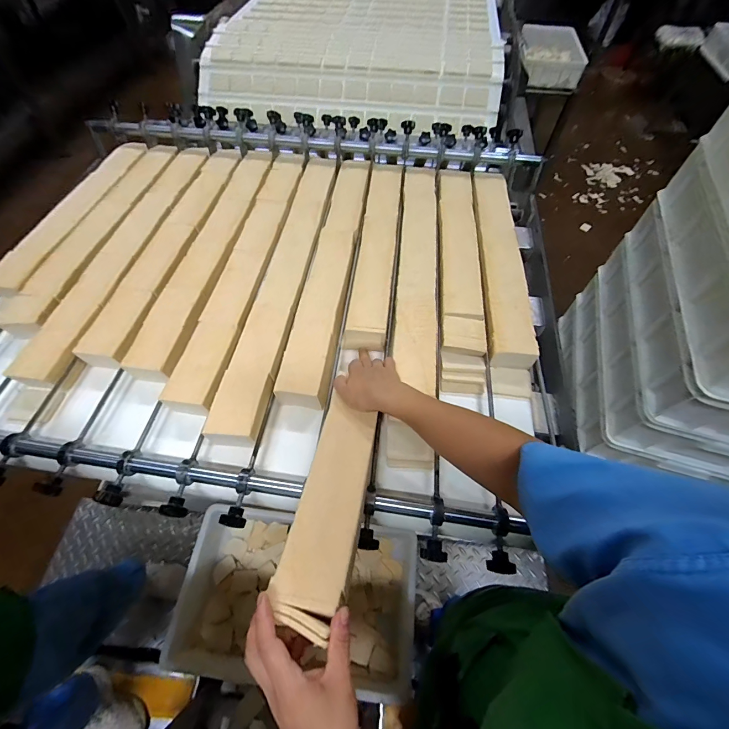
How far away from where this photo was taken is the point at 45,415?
60.1 cm

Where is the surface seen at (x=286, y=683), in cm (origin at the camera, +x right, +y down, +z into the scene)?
(-6.6, 27.3, 29.3)

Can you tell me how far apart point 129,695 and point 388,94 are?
2.128 meters

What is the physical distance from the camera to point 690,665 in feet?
0.557

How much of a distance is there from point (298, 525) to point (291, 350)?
29.8 centimetres

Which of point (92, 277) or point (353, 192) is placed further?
point (353, 192)

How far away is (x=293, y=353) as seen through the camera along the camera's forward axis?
1.973 ft

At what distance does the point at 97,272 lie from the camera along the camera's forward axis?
709 millimetres

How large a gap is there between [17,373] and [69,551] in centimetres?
106.7

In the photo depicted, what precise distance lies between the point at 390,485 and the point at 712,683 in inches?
15.60

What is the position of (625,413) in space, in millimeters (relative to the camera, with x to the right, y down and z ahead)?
(639, 120, 839)

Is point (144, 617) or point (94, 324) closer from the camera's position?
point (94, 324)

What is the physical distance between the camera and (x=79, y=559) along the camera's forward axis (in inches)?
48.87

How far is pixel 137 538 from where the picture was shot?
1352 millimetres

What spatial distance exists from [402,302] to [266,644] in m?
0.540

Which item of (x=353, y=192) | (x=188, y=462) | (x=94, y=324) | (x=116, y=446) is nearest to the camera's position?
(x=188, y=462)

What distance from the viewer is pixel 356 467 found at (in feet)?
1.516

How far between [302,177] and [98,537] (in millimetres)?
1475

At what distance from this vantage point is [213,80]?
128.4 cm

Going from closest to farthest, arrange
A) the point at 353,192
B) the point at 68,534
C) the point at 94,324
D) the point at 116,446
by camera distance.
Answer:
the point at 116,446, the point at 94,324, the point at 353,192, the point at 68,534

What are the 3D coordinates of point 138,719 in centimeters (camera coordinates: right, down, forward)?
(-66.3, 103.9, 100.2)

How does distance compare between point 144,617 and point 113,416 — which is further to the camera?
point 144,617

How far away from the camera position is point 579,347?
115.4 cm
